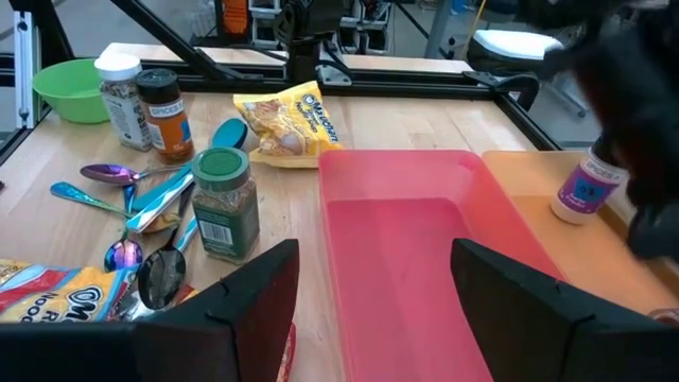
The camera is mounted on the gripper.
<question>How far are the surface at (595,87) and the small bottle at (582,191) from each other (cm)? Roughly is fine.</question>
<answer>Approximately 19 cm.</answer>
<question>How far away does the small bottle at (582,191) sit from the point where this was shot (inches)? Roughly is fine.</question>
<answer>Approximately 15 in.</answer>
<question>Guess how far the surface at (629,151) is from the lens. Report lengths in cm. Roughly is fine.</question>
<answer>Approximately 24 cm.</answer>
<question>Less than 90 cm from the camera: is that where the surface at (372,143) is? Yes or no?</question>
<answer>Yes.</answer>
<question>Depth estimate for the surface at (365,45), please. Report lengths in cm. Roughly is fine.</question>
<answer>Approximately 213 cm.</answer>
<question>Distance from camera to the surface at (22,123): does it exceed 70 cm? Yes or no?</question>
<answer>No.</answer>
